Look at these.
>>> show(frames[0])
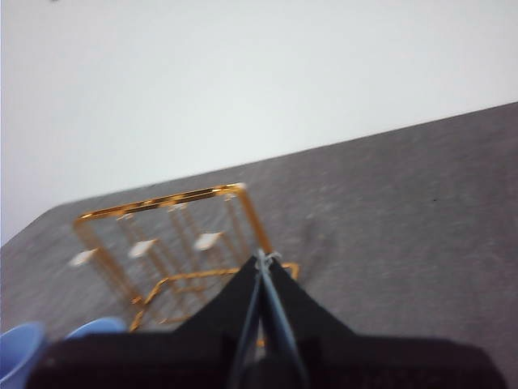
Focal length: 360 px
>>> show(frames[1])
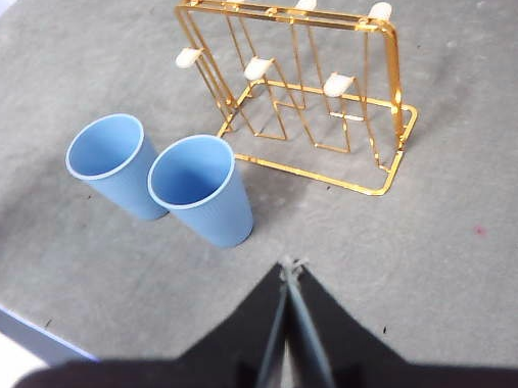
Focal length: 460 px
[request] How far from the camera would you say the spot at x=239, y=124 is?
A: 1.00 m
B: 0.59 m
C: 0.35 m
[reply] B
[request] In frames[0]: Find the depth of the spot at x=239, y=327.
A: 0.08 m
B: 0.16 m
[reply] A
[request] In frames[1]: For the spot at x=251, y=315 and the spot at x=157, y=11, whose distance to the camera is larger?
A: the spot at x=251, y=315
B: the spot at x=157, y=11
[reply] B
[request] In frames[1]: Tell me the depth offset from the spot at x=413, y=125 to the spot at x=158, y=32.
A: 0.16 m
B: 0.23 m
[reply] B
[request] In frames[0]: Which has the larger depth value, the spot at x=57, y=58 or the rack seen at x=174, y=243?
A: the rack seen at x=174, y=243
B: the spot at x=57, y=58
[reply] B
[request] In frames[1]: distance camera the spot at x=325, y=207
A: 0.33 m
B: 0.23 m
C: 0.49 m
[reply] C
